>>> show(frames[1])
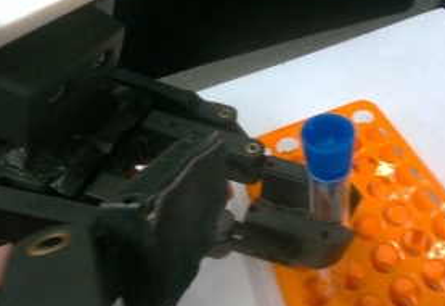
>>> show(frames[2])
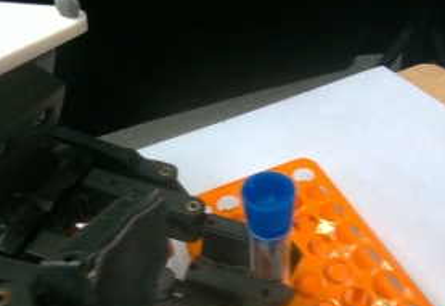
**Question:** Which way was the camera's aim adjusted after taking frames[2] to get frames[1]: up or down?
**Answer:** Down.

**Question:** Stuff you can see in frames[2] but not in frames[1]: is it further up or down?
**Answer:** Up.

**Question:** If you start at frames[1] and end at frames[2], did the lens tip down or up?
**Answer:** Up.

